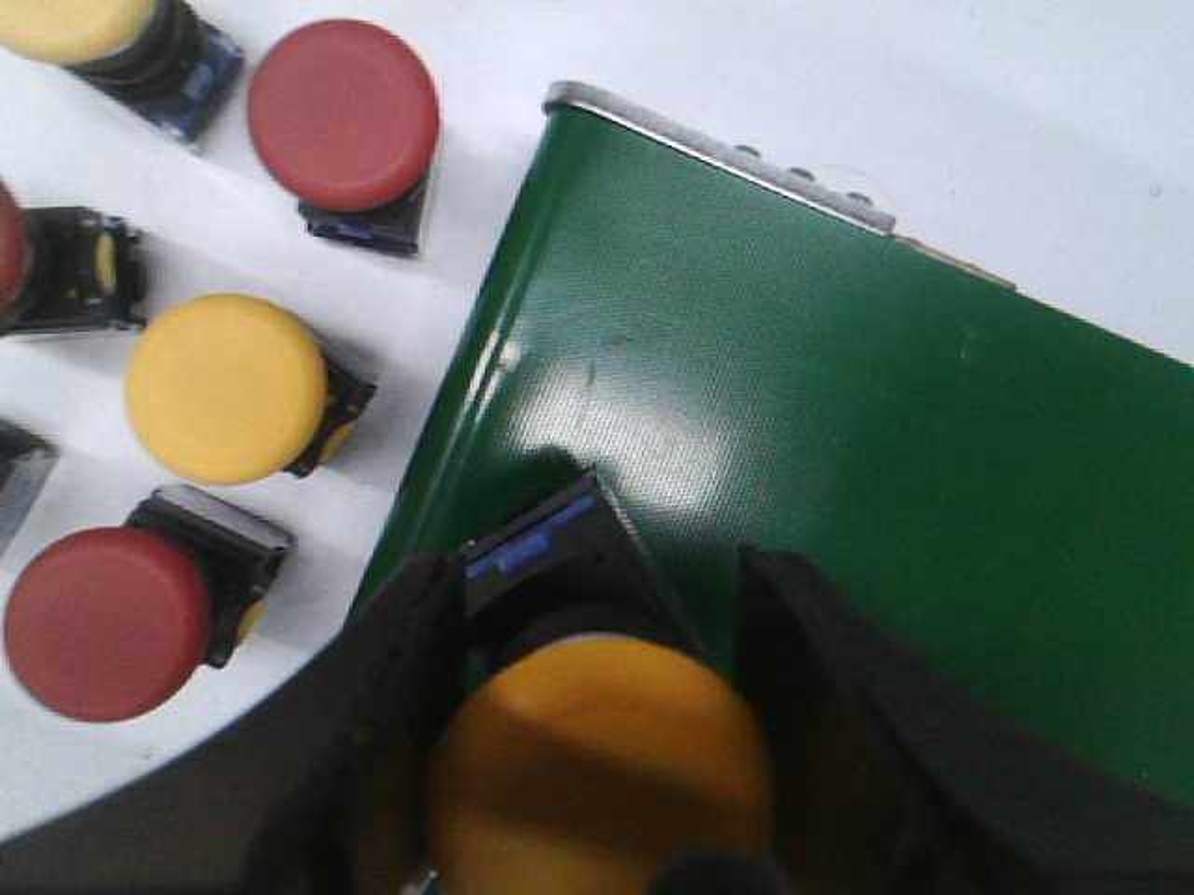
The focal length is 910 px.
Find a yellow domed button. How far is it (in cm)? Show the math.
Location: (226, 383)
Edge pixels: (125, 389), (327, 389)
Size in the image = 327 − 125 = 202 px
Real size ≈ 3.8 cm
Depth = focal length × real size / size in the image = 910 × 3.8 / 202 = 17.1 cm
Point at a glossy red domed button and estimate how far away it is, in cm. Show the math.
Location: (109, 610)
Edge pixels: (107, 528), (107, 720)
Size in the image = 720 − 528 = 192 px
Real size ≈ 3.8 cm
Depth = focal length × real size / size in the image = 910 × 3.8 / 192 = 18.0 cm
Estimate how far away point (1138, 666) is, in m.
0.211
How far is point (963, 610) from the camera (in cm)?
20.7
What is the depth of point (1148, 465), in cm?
21.0
